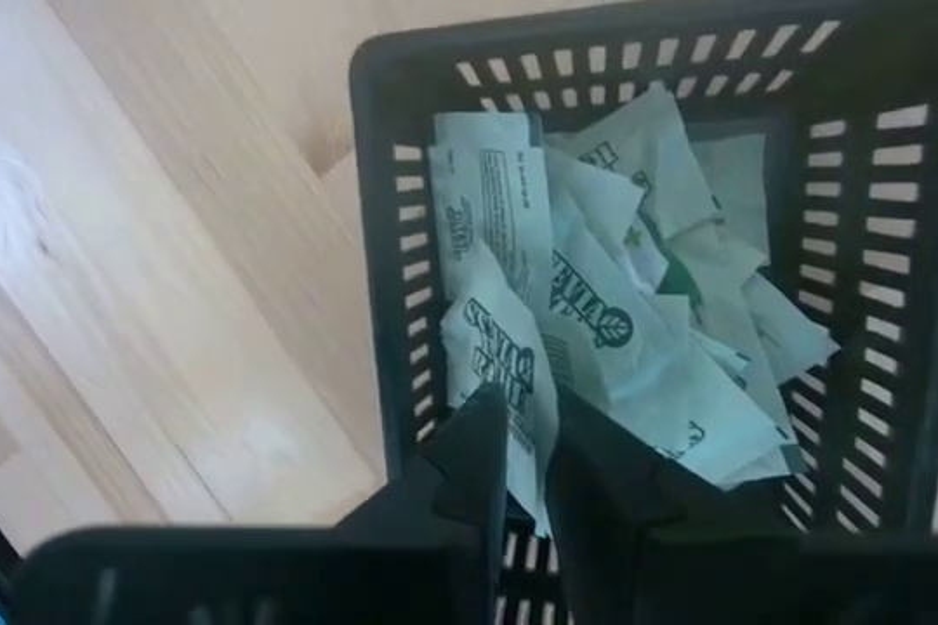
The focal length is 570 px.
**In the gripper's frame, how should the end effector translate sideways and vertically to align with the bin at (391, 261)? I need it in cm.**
2.7 centimeters to the left, then 2.1 centimeters up

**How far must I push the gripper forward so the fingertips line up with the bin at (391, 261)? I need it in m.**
0.028 meters

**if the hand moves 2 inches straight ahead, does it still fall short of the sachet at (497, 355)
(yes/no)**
No

